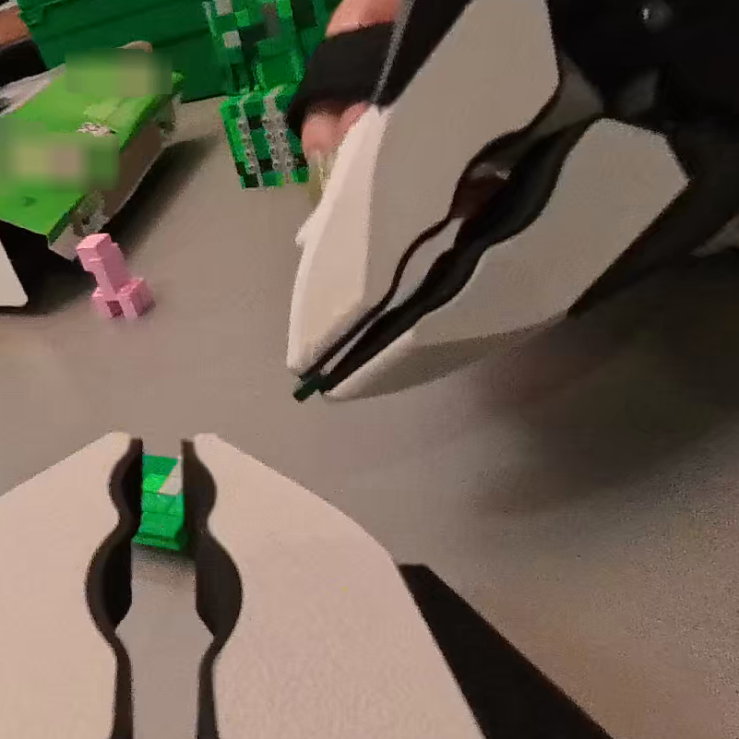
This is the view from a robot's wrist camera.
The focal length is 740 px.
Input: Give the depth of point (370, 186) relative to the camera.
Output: 170 millimetres
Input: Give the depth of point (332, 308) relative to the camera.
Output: 169 millimetres
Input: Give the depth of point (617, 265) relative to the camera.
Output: 191 millimetres
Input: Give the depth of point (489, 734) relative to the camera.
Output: 74 millimetres
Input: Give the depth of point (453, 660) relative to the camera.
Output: 83 millimetres
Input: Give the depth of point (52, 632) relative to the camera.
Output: 74 millimetres
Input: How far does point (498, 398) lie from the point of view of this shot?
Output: 261 millimetres
